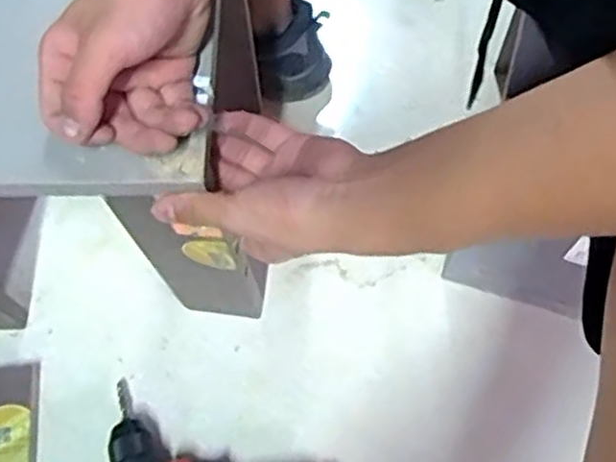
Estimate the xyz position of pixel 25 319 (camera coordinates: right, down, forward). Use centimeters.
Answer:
(-27.5, 8.5, 74.0)

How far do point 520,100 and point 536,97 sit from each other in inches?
0.42

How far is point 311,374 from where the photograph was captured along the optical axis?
27.94 inches

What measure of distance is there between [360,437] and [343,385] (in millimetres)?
49

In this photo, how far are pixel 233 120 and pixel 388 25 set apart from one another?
0.455 m

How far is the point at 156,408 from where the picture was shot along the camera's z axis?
0.702 m

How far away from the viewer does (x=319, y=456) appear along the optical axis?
2.235 ft

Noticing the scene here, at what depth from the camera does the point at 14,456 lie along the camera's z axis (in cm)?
67.6

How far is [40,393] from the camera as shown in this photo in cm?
70.9

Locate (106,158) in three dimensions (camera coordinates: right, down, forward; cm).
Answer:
(-11.9, -4.4, 44.0)

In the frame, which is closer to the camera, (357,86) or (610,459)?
(610,459)

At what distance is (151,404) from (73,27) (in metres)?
0.407

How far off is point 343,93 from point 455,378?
0.333 m

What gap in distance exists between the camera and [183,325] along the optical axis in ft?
2.414

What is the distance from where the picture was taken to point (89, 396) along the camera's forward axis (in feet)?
2.332

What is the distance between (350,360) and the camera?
0.713 metres

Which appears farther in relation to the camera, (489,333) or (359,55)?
(359,55)

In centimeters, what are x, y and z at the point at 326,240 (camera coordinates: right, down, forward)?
(1.1, 0.5, 40.9)

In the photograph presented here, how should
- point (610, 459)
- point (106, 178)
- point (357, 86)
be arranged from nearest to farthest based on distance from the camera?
point (610, 459)
point (106, 178)
point (357, 86)

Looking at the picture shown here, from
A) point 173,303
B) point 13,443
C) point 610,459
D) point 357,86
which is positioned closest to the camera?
point 610,459

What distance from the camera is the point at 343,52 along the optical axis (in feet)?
2.746

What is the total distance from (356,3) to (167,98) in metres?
0.489

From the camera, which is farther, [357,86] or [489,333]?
[357,86]
